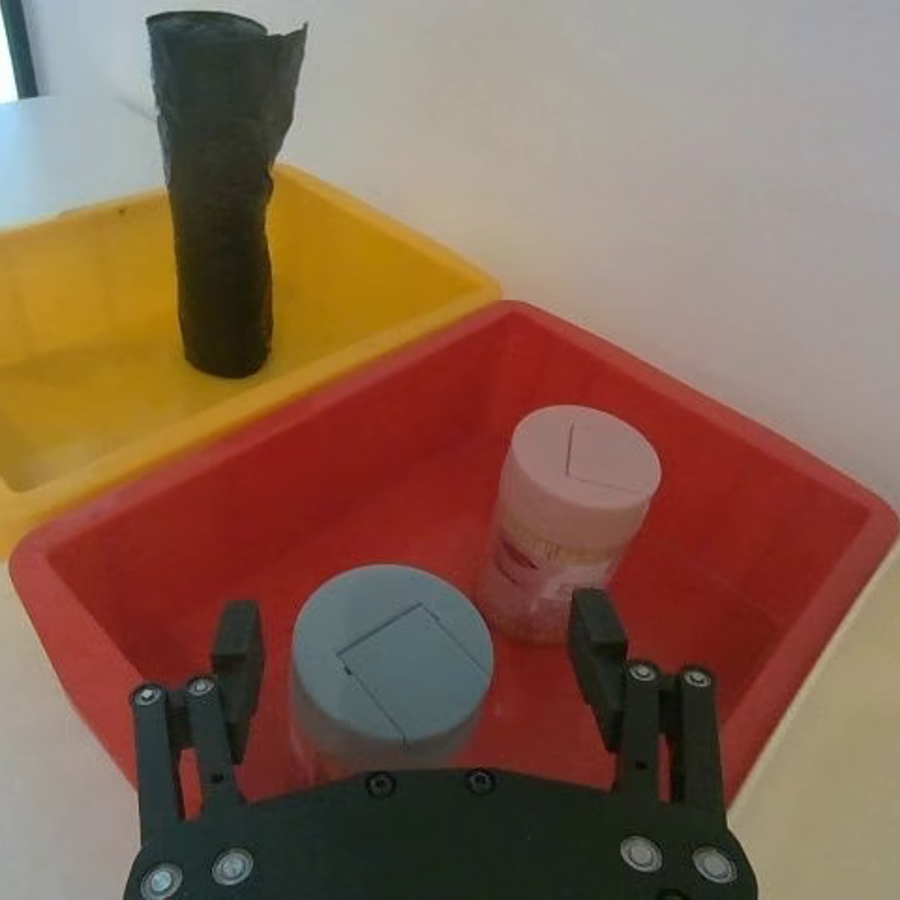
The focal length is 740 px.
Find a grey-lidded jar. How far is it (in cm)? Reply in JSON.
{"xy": [390, 664], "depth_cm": 17.7}
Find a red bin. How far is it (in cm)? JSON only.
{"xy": [158, 516], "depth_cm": 23.5}
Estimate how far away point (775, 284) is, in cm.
32.8
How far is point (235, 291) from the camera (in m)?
0.362
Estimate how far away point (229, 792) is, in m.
0.122
